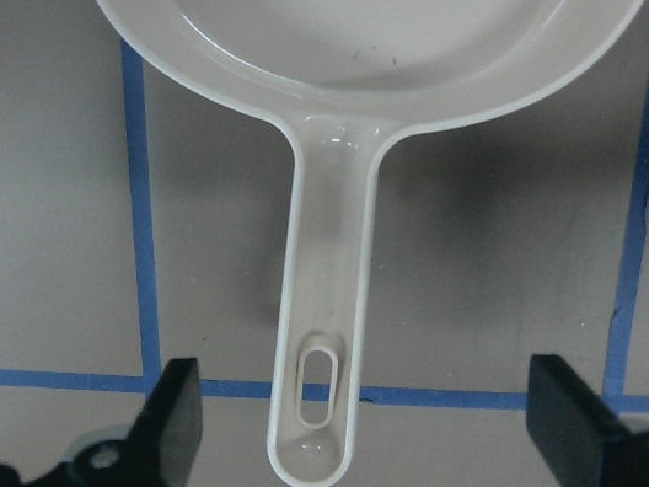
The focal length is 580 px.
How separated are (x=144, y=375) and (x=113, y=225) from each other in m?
0.083

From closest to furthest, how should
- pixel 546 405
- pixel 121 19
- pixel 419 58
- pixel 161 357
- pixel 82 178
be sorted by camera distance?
pixel 546 405
pixel 121 19
pixel 419 58
pixel 82 178
pixel 161 357

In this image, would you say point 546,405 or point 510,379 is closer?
point 546,405

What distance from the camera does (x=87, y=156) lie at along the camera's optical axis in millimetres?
278

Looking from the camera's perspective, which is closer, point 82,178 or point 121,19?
point 121,19

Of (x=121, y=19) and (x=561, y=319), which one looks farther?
(x=561, y=319)

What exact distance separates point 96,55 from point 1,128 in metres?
0.061

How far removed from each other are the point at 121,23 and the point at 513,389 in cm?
24.9

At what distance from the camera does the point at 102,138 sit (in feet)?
0.904

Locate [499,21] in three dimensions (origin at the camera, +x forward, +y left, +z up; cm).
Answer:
(24.9, -7.7, 9.7)

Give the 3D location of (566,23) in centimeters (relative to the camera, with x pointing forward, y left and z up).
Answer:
(24.2, -10.3, 9.4)

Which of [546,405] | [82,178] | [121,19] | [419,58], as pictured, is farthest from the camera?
[82,178]

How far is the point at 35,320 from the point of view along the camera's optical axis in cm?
30.3

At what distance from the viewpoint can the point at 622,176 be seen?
26.6cm

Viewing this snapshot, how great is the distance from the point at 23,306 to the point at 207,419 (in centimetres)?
11.3

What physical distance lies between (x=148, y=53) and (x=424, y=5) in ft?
0.394

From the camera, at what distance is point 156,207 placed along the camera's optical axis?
0.283m

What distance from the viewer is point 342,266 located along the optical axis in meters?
0.206

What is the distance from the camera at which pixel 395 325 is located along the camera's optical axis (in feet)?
0.957

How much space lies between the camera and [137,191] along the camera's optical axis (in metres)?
0.281

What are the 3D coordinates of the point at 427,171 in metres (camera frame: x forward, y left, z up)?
(0.271, -0.048, 0.034)

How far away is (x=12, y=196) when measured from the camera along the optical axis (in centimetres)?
28.6

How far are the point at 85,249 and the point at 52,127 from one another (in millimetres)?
62
